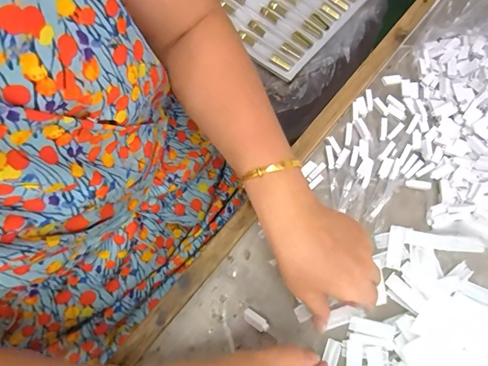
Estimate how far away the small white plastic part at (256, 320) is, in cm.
33.1
